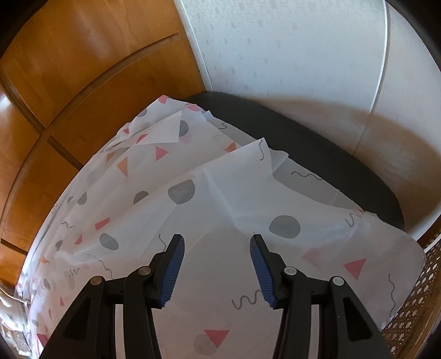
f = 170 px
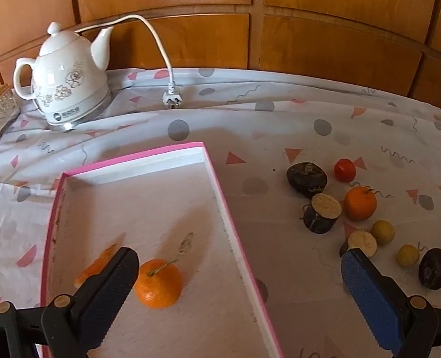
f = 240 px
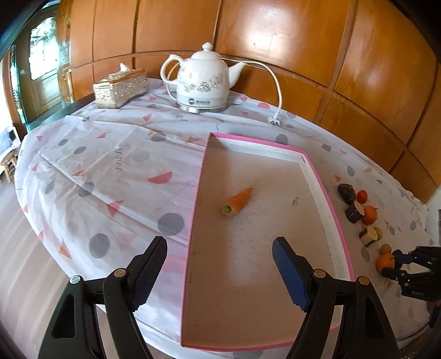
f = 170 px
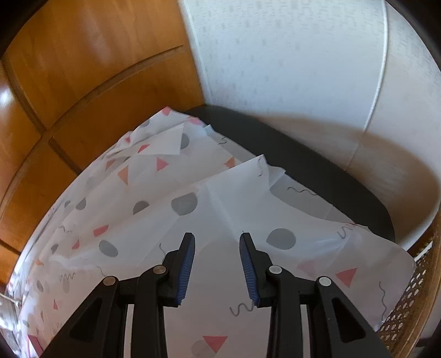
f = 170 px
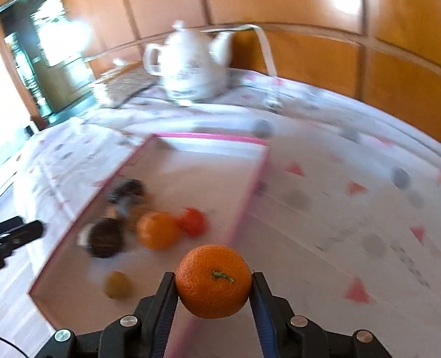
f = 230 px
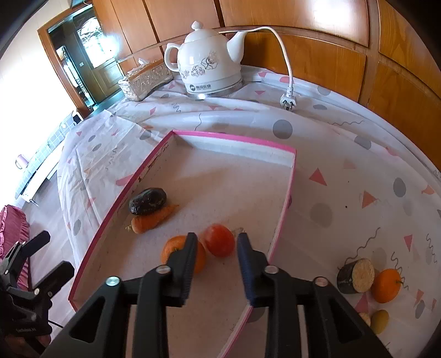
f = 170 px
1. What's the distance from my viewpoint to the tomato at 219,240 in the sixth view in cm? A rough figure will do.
about 15 centimetres
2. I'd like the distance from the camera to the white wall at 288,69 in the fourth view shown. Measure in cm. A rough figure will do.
about 21 centimetres
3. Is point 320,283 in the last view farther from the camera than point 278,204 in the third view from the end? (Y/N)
N
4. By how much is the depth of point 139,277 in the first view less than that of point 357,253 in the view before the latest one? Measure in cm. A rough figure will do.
12 centimetres
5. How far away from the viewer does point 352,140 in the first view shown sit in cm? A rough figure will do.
about 20 centimetres
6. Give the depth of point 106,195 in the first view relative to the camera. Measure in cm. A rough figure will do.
about 26 centimetres
